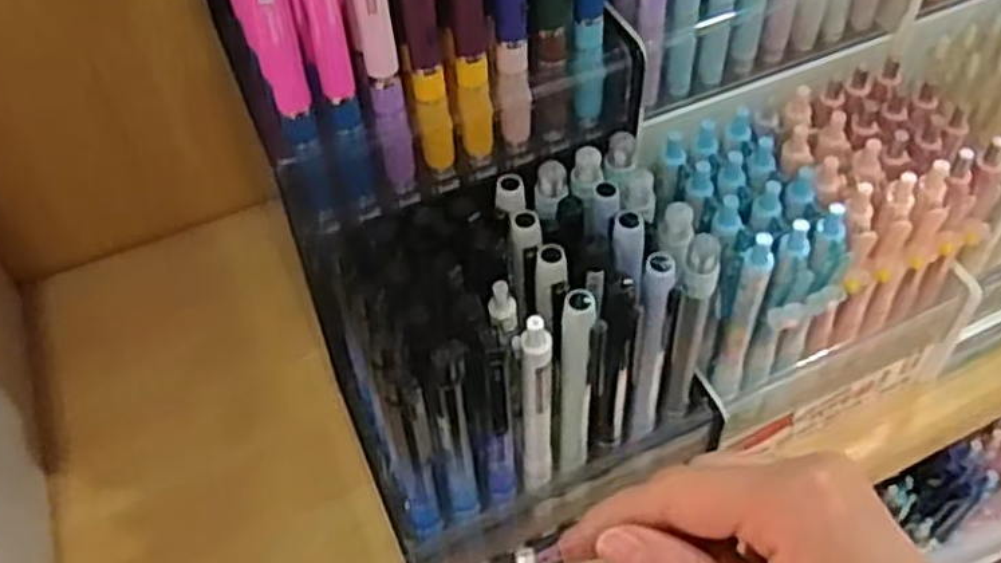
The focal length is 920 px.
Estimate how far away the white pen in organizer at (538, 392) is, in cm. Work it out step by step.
Edge pixels: (537, 315), (536, 491)
Physical span ≈ 6.4 cm
Apparent span = √((537 − 536)² + (491 − 315)²) = 176 px
Distance = focal length × physical span / apparent span = 920 × 6.4 / 176 = 33.5 cm
